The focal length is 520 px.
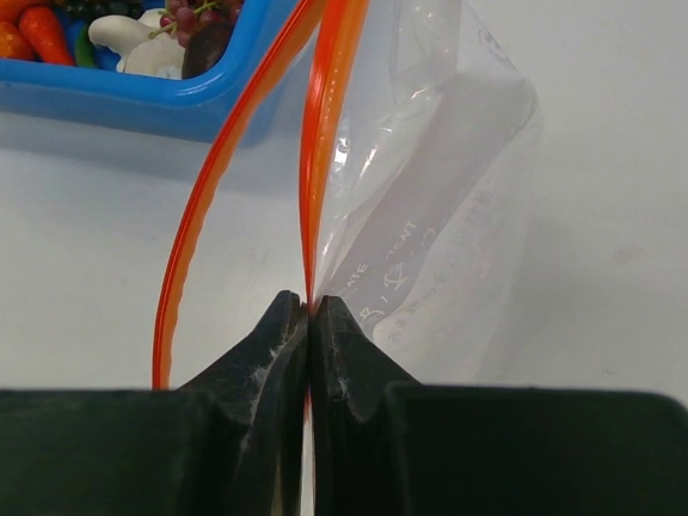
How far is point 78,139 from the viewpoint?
0.472m

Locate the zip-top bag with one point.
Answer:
(437, 200)

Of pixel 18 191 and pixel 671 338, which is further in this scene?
pixel 18 191

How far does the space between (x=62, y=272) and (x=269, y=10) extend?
0.926 ft

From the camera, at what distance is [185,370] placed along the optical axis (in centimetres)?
38.7

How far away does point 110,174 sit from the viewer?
0.453 m

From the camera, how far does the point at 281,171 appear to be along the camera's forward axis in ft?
1.381

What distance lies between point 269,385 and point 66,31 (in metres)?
0.564

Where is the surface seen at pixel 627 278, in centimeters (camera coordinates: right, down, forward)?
(18.7, 1.4, 34.8)

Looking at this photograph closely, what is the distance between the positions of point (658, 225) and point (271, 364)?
0.347 meters

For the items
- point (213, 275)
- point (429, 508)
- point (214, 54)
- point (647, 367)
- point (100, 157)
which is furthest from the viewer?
point (100, 157)

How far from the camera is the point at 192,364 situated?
1.269 ft

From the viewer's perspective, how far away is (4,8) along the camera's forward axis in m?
0.464

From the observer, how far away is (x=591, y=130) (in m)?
0.382

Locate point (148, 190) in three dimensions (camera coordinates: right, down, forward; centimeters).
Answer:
(-17.1, -5.9, 44.0)

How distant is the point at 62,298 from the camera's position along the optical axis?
1.393 feet

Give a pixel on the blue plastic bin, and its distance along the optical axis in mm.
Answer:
(115,92), 321 mm

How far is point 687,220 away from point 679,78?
0.364ft

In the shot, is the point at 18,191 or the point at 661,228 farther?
the point at 18,191
